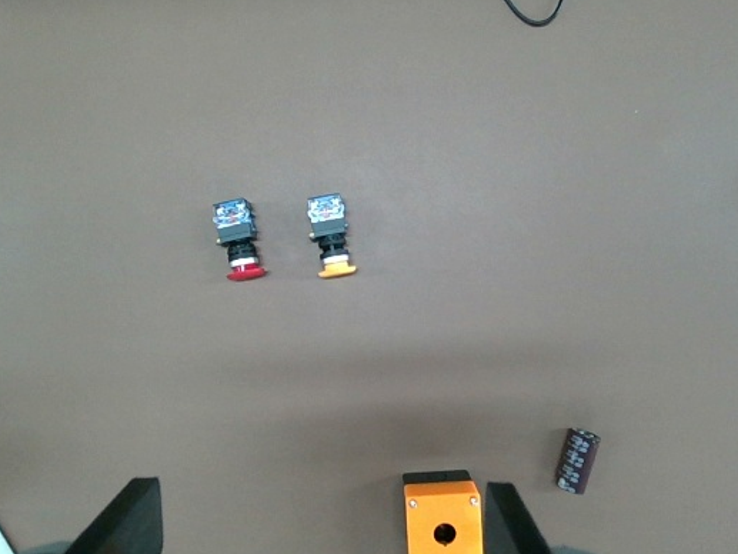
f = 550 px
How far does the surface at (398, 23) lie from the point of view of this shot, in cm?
57.3 cm

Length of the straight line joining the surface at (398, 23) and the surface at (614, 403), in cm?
45.6 cm

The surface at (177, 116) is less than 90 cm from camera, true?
Yes

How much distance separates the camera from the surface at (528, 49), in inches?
22.5 in

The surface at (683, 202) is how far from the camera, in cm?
57.6 cm

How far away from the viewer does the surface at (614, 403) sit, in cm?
58.1 cm

